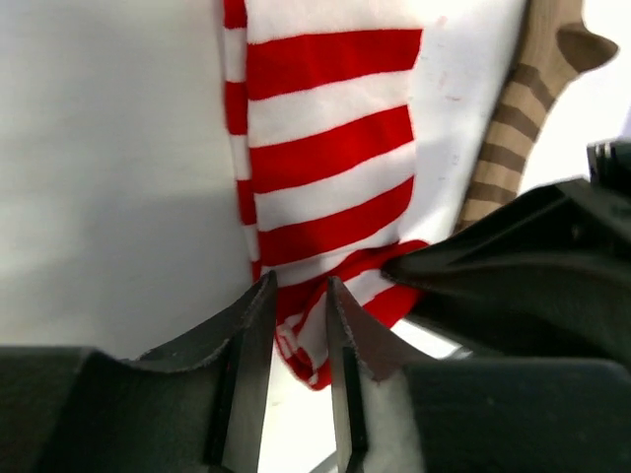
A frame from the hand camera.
the sock at (325, 148) camera range (inches): 5
the point at (517, 141) depth (inches): 10
the point at (263, 458) depth (from camera) (inches): 8
the point at (533, 242) depth (inches): 5
the point at (222, 272) range from camera (inches): 5
the point at (396, 238) depth (inches): 7
larger camera distance the point at (537, 46) or the point at (519, 439): point at (537, 46)
Euclidean the sock at (325, 148)–the point at (263, 458) (inches): 6
